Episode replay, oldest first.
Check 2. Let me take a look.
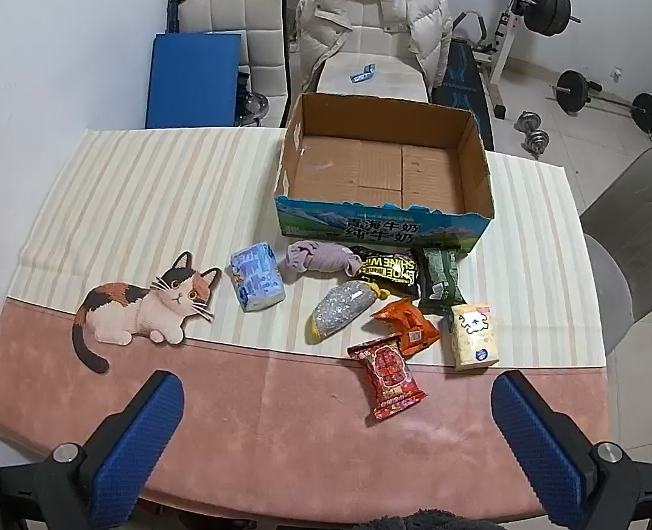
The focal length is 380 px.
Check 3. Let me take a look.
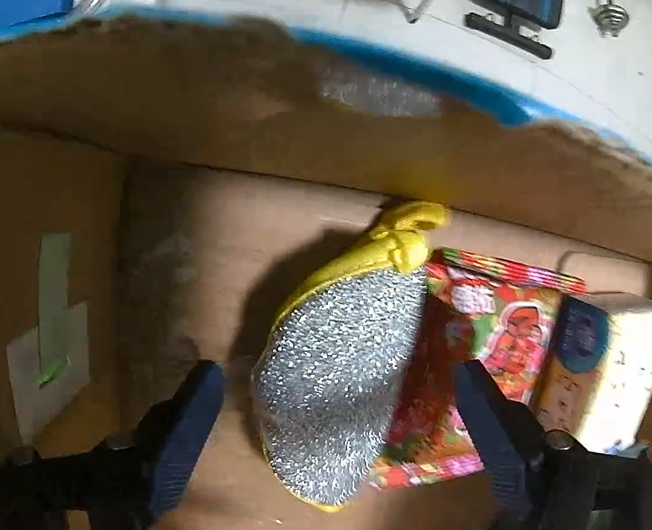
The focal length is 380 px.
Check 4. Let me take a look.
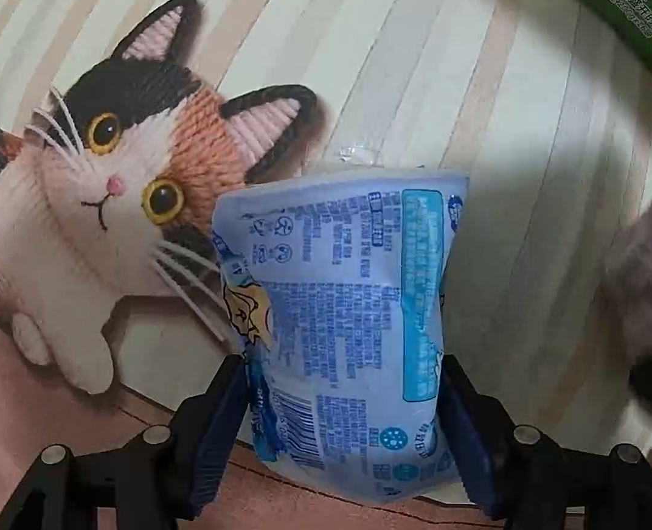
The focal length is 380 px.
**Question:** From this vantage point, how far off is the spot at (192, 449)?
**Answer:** ~0.064 metres

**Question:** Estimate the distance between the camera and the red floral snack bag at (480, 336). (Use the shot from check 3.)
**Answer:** ~0.150 metres

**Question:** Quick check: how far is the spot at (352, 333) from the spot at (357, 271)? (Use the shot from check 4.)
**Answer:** ~0.014 metres

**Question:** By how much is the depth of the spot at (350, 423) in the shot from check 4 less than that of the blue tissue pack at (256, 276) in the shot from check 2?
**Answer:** 0.481 metres

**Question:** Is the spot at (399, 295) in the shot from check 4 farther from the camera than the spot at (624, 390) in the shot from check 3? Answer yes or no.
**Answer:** No

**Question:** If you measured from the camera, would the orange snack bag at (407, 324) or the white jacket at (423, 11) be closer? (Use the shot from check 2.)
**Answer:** The orange snack bag

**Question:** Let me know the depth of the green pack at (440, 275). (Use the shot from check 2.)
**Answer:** ~0.573 metres

